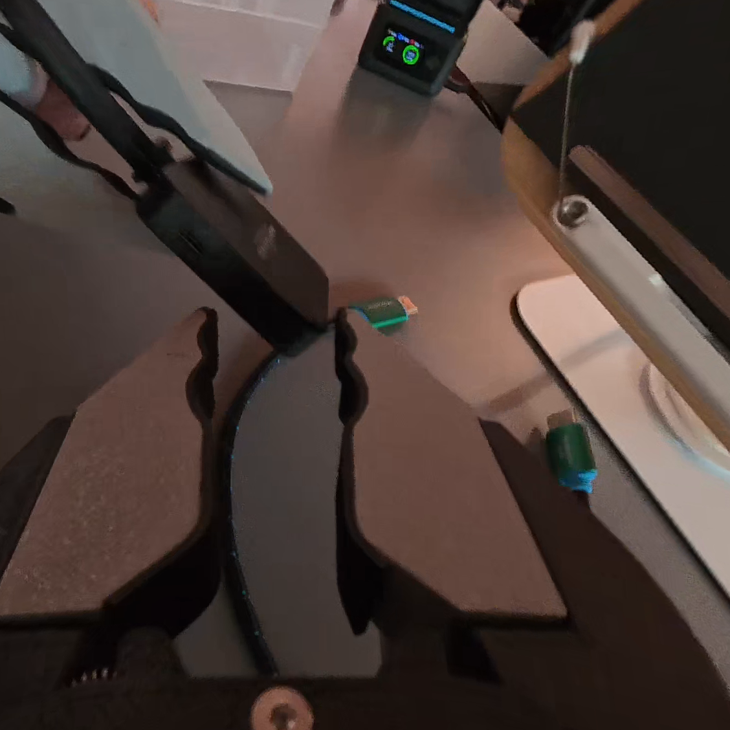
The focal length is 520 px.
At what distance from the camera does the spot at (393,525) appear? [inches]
3.0 in
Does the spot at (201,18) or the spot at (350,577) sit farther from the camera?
The spot at (201,18)
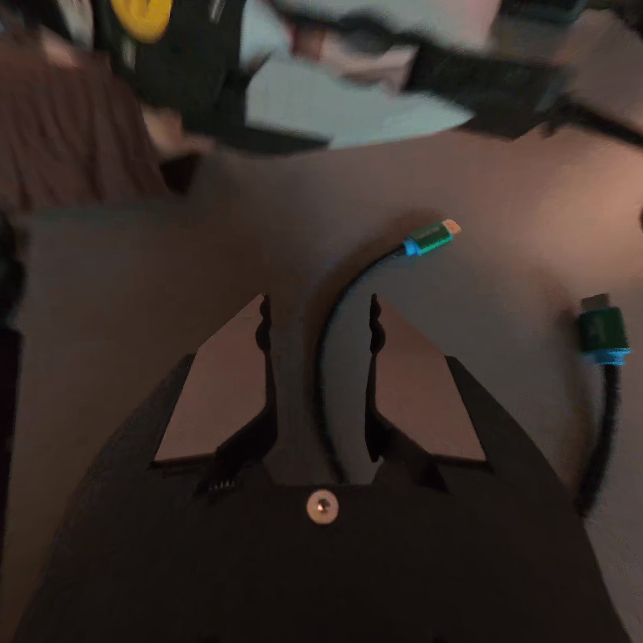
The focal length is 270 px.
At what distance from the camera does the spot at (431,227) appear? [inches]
7.5 in
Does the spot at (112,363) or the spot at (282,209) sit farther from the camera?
The spot at (282,209)
